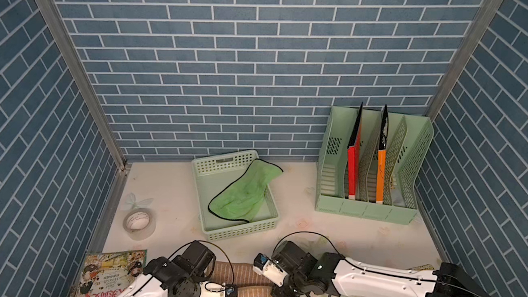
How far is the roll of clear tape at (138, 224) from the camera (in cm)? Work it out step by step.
True size ≈ 11.6 cm
Edges: (122, 224), (155, 224)
Size in pixels = 155 − 122 = 33 px
Focal length ≈ 300 px
Distance from the camera = focal length × true size ÷ size in pixels = 300 × 11.6 ÷ 33 = 105.5 cm
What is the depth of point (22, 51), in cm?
73.3
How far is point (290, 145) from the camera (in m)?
1.216
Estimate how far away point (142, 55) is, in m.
0.922
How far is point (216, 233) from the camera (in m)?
0.952
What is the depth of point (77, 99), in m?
0.972
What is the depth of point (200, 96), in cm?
103.1
